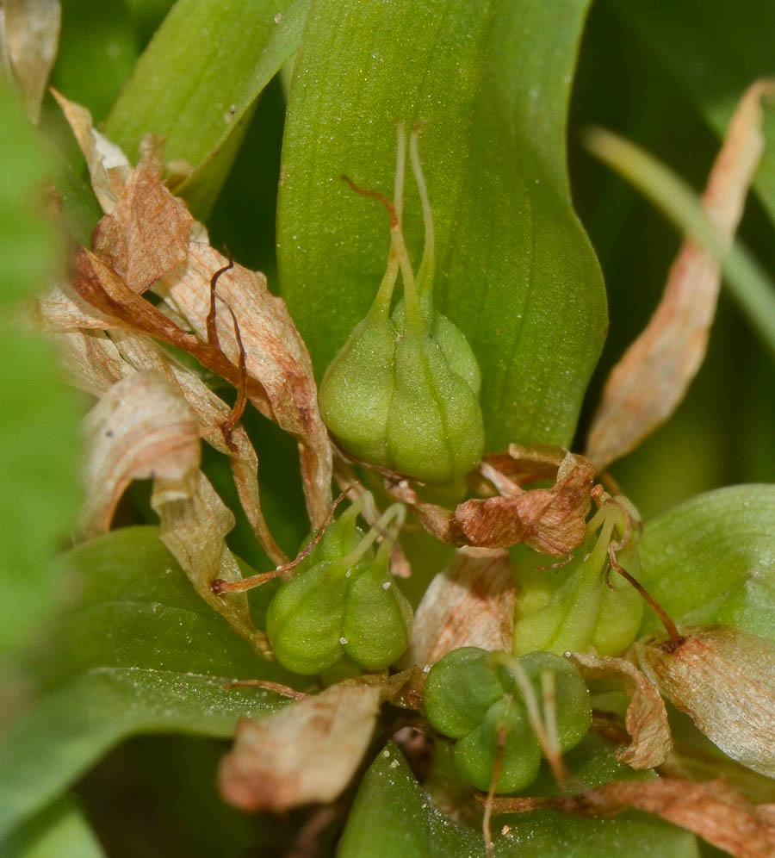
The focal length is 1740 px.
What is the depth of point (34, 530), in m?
0.08
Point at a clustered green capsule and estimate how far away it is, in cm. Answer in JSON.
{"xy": [406, 367], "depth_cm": 10.0}
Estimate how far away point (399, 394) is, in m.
0.10
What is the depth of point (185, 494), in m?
0.09
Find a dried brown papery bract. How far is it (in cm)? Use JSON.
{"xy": [185, 289], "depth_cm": 10.5}
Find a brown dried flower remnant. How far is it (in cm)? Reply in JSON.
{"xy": [300, 749], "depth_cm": 8.9}
